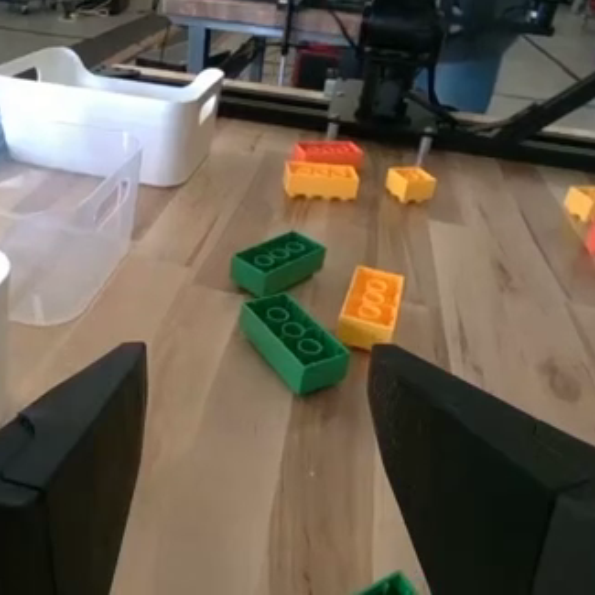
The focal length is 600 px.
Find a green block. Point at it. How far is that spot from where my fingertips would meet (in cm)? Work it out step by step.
Where the fingertips would meet: at (269, 374), depth: about 11.0 cm
Green block: at (302, 350), depth: about 32.0 cm
Forward = object depth - fingertip depth = 32.0 - 11.0 = 21.0 cm
Right of the fingertips: about 3.7 cm
Down from the fingertips: about 2.4 cm
Straight-line distance = sqrt(forward^2 + right^2 + down^2) = sqrt(21.0^2 + 3.7^2 + 2.4^2) = 21.5 cm
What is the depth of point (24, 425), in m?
0.07
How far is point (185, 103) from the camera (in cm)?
49.9
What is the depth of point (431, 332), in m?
0.38
